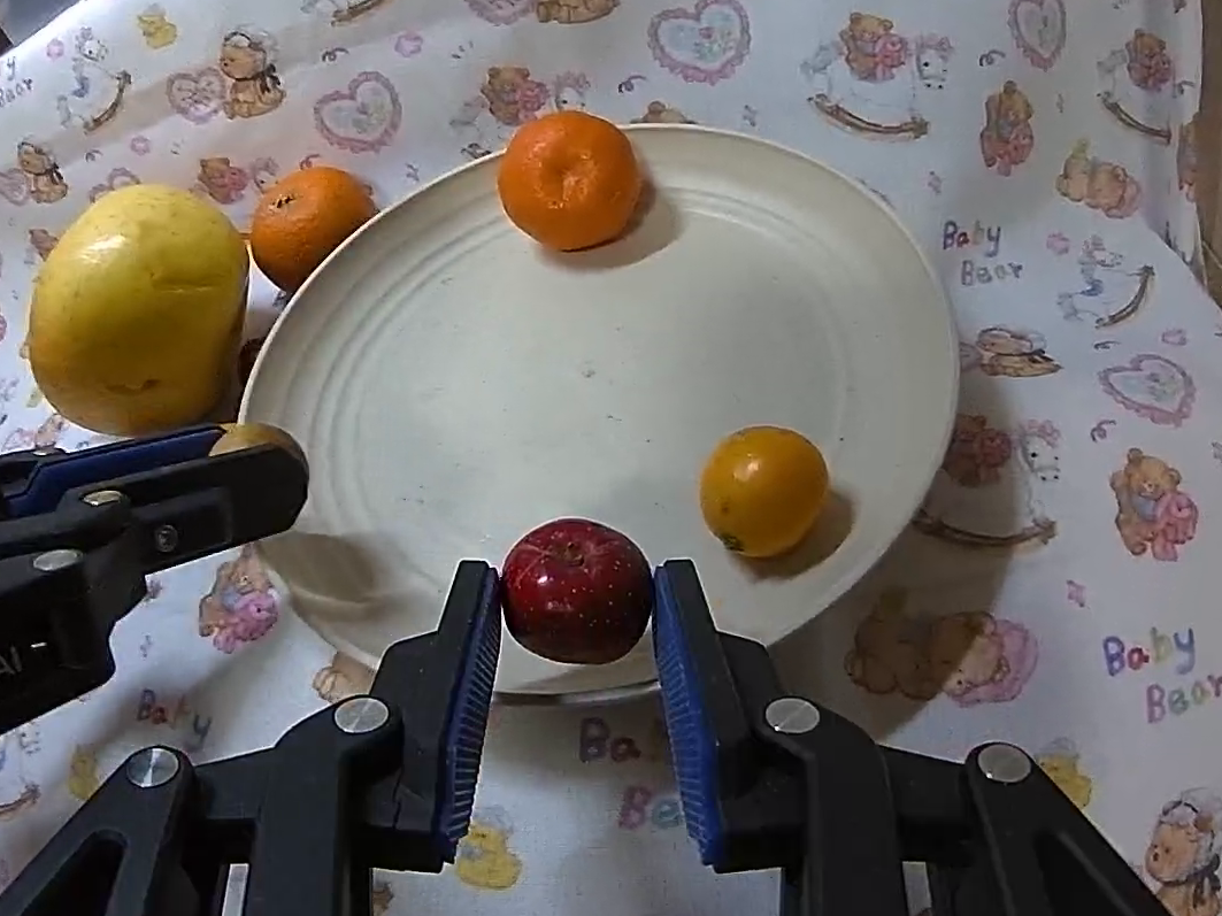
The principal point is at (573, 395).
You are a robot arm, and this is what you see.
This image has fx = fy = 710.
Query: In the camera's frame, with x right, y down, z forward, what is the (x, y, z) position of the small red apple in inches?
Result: (0.0, 1.2, 4.4)
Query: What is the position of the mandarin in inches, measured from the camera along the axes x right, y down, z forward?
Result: (-0.1, -2.7, 8.3)
